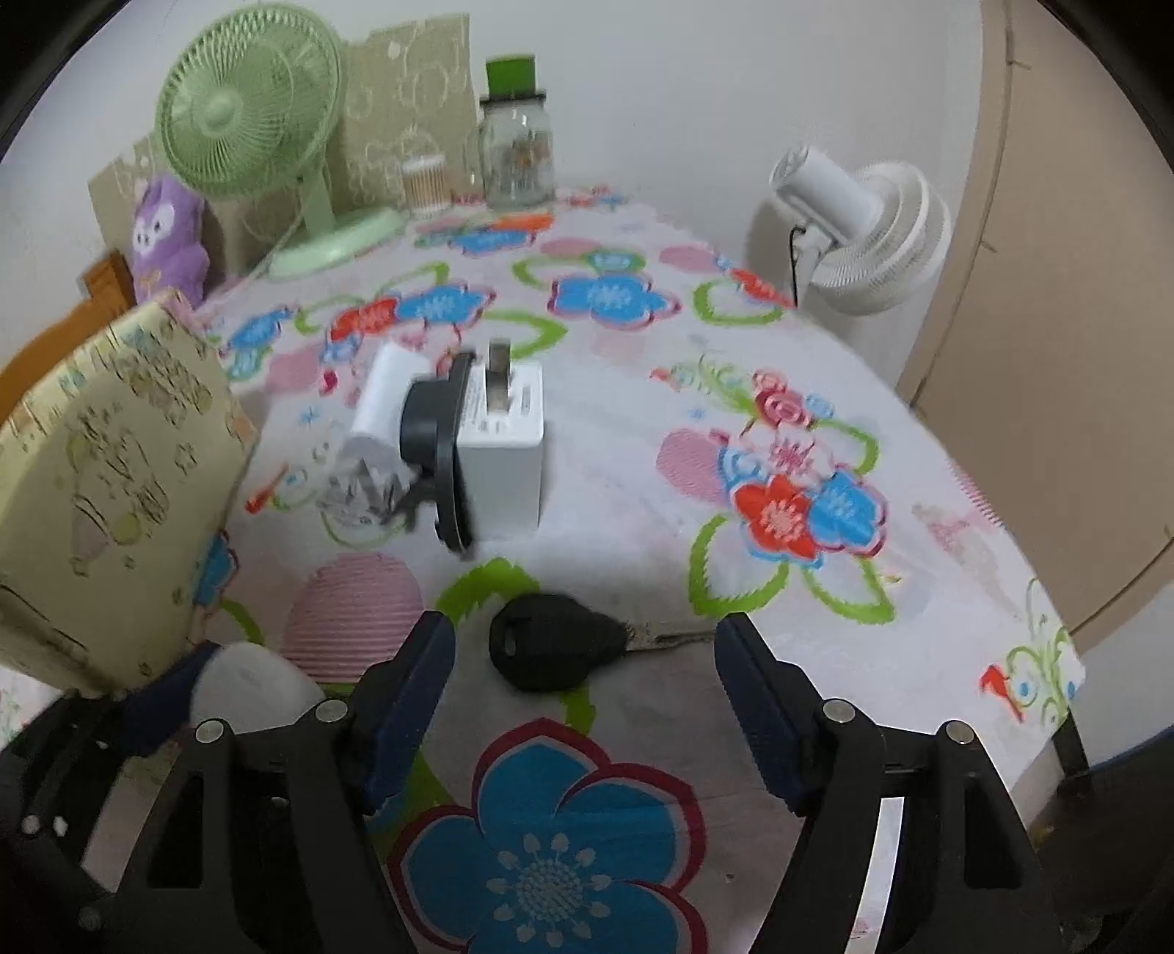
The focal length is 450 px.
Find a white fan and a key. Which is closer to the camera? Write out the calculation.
White fan: pixel (870, 240), depth ≈ 45.9 cm
Key: pixel (548, 641), depth ≈ 12.1 cm
Comparison: 12.1 < 45.9
Closer: key
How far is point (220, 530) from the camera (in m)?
0.157
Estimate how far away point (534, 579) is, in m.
0.142
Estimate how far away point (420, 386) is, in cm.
13.8
